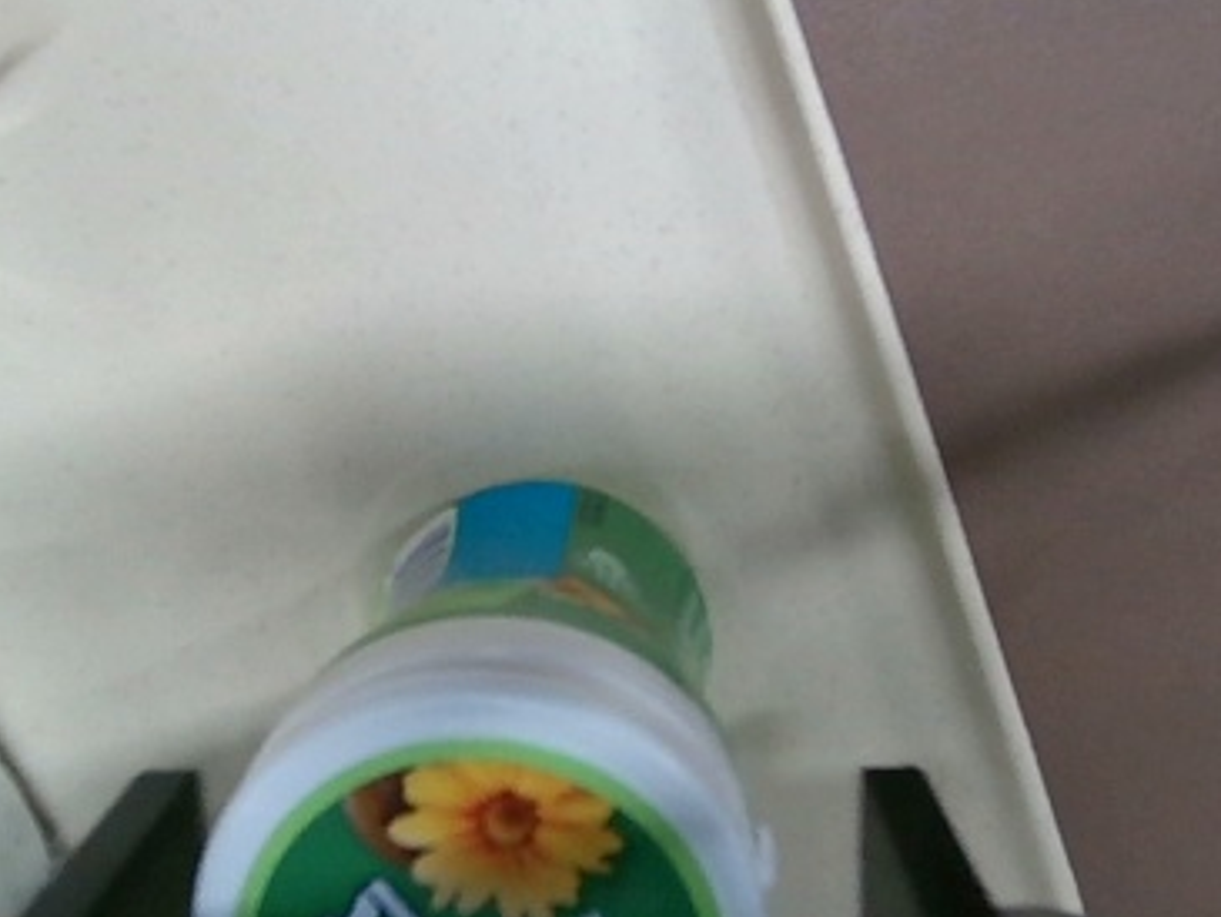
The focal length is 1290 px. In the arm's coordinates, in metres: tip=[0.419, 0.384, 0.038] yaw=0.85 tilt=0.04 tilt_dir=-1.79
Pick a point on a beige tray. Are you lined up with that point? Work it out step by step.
Beige tray: pixel (379, 152)
Going straight down, the gripper lands at: (542, 796)
Offset right in the image ~ -0.025 m
Offset up in the image ~ 0.078 m
Image right, in the arm's axes = (cos(yaw), sin(yaw)) = (cos(0.85), sin(0.85)) = (0.660, 0.751)
Image up, in the arm's axes = (-sin(yaw), cos(yaw)) = (-0.751, 0.660)
Move = offset right * image right + offset up * image up = -0.025 * (0.660, 0.751) + 0.078 * (-0.751, 0.660) = (-0.075, 0.033) m
Goal = tip + move = (0.419, 0.384) + (-0.075, 0.033) = (0.344, 0.417) m
Length of the move = sqrt((-0.075)**2 + 0.033**2) = 0.082 m
Lined up (within 0.02 m)? 0.082 >= 0.02, so no
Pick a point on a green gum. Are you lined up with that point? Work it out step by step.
Green gum: pixel (493, 908)
Going straight down, the gripper lands at: (542, 796)
Offset right in the image ~ 0.000 m
Offset up in the image ~ 0.011 m, after correcting for the viewing angle (in raw pixels, the point is below the landing spot)
Image right, in the arm's axes = (cos(yaw), sin(yaw)) = (cos(0.85), sin(0.85)) = (0.660, 0.751)
Image up, in the arm's axes = (-sin(yaw), cos(yaw)) = (-0.751, 0.660)
Move = offset right * image right + offset up * image up = 0.000 * (0.660, 0.751) + 0.011 * (-0.751, 0.660) = (-0.008, 0.007) m
Goal = tip + move = (0.419, 0.384) + (-0.008, 0.007) = (0.411, 0.391) m
Length of the move = sqrt((-0.008)**2 + 0.007**2) = 0.011 m
Lined up (within 0.02 m)? 0.011 < 0.02, so yes
